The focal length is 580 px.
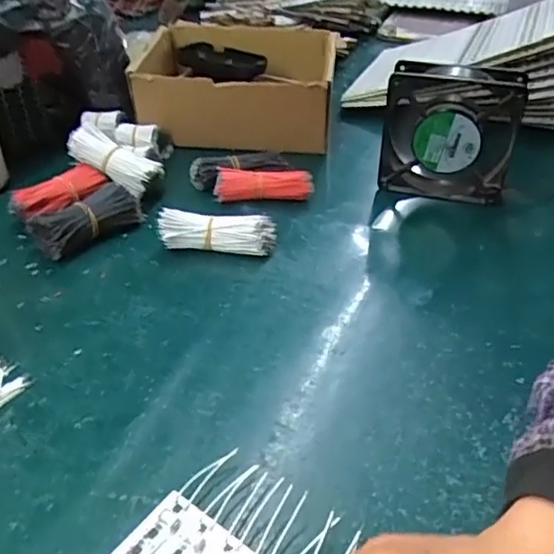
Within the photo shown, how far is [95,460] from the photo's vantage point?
34.0 centimetres

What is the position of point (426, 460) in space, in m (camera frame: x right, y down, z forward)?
(0.088, 0.107, 0.337)

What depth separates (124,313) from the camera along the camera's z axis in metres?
0.45

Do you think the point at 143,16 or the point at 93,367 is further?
the point at 143,16

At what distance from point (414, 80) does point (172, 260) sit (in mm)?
269

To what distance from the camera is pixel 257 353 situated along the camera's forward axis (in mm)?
409

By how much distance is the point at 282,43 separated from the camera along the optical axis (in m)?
0.77

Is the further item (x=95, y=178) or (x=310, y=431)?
(x=95, y=178)

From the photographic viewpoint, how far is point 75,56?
63.7 cm

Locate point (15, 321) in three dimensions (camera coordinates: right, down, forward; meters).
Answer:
(-0.198, 0.034, 0.436)

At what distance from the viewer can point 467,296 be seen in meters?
0.45

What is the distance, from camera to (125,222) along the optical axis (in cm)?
53.7

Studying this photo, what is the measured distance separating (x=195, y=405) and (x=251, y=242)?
16.7 centimetres

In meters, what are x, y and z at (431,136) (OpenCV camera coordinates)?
(0.144, -0.131, 0.536)

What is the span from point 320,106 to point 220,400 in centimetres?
38.1

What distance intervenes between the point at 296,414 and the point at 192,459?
7.1 centimetres

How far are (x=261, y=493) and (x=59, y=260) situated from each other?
28.8 cm

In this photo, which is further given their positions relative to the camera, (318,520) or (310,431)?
(310,431)

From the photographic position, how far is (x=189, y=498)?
0.32 metres

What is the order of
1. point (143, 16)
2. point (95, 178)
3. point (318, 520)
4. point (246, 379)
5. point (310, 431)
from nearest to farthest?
1. point (318, 520)
2. point (310, 431)
3. point (246, 379)
4. point (95, 178)
5. point (143, 16)

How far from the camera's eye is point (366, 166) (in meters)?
0.63

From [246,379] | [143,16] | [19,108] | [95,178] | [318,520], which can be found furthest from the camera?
[143,16]

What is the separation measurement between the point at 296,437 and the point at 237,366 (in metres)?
0.07
